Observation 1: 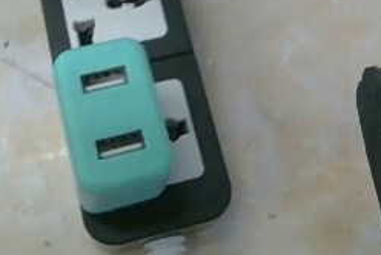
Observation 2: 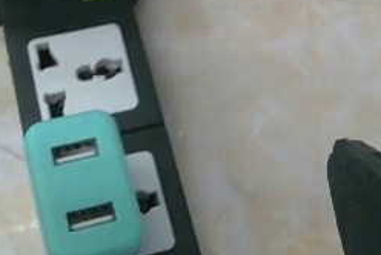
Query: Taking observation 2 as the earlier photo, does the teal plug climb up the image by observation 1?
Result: yes
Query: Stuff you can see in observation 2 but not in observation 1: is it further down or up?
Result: up
